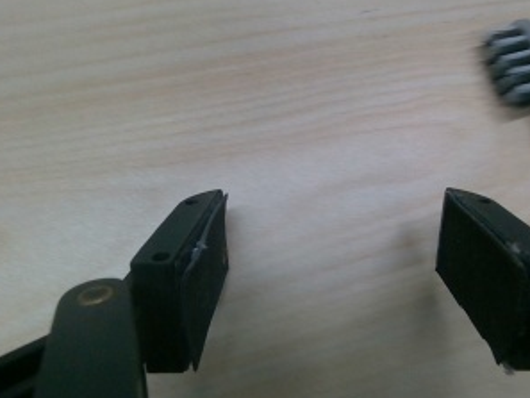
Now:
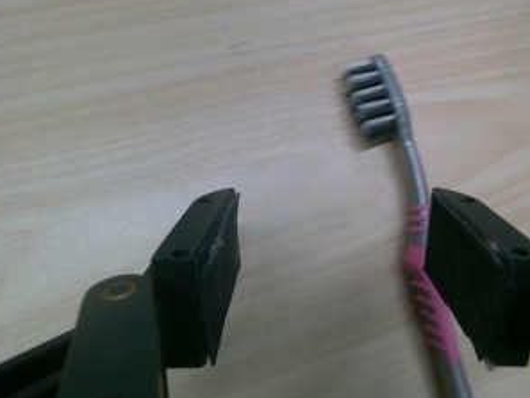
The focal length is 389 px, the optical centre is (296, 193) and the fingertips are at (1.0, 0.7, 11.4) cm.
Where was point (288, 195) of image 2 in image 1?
[427, 165]
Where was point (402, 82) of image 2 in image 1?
out of view
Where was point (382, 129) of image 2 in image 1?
out of view
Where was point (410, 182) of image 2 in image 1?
out of view
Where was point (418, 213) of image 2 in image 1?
out of view
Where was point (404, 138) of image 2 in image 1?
out of view
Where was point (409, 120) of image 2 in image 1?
out of view
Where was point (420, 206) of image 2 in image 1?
out of view
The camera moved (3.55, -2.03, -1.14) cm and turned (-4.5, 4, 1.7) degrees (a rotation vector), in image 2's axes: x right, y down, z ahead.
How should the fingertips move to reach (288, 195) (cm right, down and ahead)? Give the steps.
In image 1: (427, 165)
Lens distortion: small
With the camera's turn undone = (427, 165) rotated by (4.5, -4, -1.7) degrees = (397, 131)
Shift in x = 397 - 288 = 109 px
Pixels from centre = 397 - 296 = 101 px
Depth = (focal length * move right - pixels from centre * move ahead) / shift = (389 * 3.55 - 101 * (-1.14)) / 109 = (1380.95 - (-115.14)) / 109 = 1496.09 / 109 = 13.7 cm
Right of the camera = (x - centre x) * depth / focal length = (288 - 296) * 13.7 / 389 = -0.3 cm
Down from the camera = (y - centre y) * depth / focal length = (195 - 193) * 13.7 / 389 = 0.1 cm
From the fingertips = (right, down, depth) - fingertips = (-0.3, 0.1, 13.7) - (1.0, 0.7, 11.4) = (-1.3, -0.6, 2.3) cm
Between the fingers? no
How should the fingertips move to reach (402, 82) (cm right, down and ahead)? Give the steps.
In image 1: out of view, so can't triangulate
Depth by eye ≈ 14.9 cm
Right of the camera = (x - centre x) * depth / focal length = (402 - 296) * 14.9 / 389 = 4.1 cm
Down from the camera = (y - centre y) * depth / focal length = (82 - 193) * 14.9 / 389 = -4.3 cm
From the fingertips = (right, down, depth) - fingertips = (4.1, -4.3, 14.9) - (1.0, 0.7, 11.4) = (3.1, -5.0, 3.5) cm
Between the fingers? no
